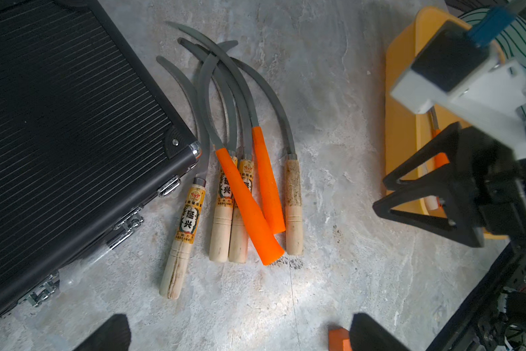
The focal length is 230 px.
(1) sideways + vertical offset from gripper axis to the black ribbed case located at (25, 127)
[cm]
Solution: Left: 18.5 centimetres; up: 4.8 centimetres
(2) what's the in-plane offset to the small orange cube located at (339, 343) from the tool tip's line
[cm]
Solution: Right: 14.2 centimetres; down: 23.3 centimetres
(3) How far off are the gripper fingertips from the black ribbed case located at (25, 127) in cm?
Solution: 23.4 centimetres
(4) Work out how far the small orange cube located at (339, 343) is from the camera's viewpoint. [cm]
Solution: 31.9 centimetres
